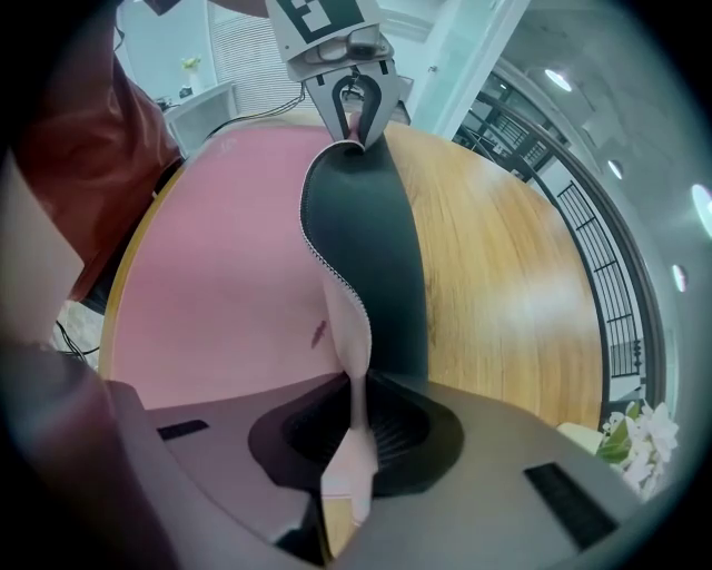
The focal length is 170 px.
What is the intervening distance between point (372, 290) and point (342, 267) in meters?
0.031

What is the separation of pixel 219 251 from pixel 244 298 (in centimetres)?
5.8

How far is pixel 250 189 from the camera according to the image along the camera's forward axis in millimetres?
152

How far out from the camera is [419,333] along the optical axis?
13.8 cm

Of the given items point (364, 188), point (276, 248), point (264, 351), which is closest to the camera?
point (264, 351)

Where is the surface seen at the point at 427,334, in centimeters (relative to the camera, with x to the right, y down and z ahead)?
(5.9, 4.2, 14.1)

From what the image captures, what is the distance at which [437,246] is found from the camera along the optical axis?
0.173 metres

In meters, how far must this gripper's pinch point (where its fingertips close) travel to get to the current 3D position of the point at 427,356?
0.073

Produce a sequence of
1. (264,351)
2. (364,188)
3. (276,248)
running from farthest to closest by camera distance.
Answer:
(364,188)
(276,248)
(264,351)

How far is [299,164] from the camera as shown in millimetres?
171

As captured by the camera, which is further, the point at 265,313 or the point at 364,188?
the point at 364,188

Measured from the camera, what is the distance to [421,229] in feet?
0.577

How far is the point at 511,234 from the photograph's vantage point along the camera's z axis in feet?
0.712

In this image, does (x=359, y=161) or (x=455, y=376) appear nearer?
(x=455, y=376)

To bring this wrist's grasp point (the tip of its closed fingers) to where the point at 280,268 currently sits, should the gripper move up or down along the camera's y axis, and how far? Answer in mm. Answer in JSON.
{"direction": "up", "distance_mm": 69}

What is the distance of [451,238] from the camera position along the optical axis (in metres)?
0.181

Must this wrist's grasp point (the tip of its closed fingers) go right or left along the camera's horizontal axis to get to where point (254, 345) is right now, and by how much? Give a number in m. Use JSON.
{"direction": "left", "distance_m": 0.079}

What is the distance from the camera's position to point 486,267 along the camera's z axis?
0.179 metres

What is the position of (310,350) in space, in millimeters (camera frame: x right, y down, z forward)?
(-39, 49, 123)

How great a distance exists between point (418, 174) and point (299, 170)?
0.168m

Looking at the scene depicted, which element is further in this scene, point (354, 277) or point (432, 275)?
point (432, 275)

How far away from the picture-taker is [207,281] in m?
0.125

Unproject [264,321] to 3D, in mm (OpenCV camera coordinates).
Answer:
(-79, 28, 124)

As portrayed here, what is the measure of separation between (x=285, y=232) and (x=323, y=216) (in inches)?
1.51

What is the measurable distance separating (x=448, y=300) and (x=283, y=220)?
0.586 ft

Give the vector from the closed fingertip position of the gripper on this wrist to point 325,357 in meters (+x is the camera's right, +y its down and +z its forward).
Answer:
(-0.020, 0.001, 0.015)

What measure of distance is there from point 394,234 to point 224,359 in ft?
0.621
